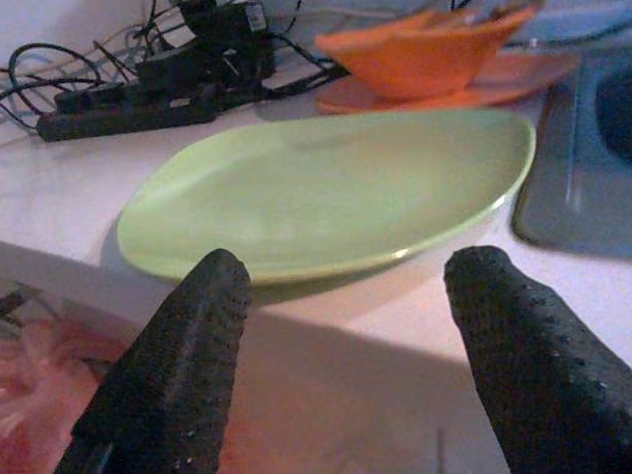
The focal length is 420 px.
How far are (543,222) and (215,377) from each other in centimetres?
16.3

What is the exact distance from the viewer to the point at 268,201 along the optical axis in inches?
10.14

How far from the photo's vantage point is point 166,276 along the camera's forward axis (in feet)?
0.587

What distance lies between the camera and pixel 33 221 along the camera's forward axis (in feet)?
1.020

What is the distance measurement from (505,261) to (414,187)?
14.5 cm

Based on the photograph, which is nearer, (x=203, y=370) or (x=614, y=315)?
(x=203, y=370)

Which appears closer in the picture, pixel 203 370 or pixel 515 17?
pixel 203 370

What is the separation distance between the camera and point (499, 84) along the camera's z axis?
14.38 inches

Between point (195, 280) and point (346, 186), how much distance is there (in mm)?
178

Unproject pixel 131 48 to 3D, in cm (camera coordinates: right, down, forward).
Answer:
(-28.8, -29.3, 64.9)

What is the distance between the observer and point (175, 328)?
7.1 centimetres

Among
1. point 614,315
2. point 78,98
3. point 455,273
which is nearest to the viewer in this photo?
point 455,273

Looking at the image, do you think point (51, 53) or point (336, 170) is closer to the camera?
point (336, 170)

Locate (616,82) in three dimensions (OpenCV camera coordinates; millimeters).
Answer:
(249, -128, 345)

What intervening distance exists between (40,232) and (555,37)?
22.03 inches

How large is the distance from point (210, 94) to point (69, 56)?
11.62 inches

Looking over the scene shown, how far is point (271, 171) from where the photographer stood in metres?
0.295

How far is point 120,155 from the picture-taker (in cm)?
41.8

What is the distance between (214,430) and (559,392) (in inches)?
2.14

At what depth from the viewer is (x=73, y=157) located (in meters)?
0.446

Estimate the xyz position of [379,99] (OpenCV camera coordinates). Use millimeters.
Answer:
(57, -126, 385)

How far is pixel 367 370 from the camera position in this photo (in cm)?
15.0

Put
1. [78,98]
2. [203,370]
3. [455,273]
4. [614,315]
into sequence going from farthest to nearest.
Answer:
1. [78,98]
2. [614,315]
3. [455,273]
4. [203,370]
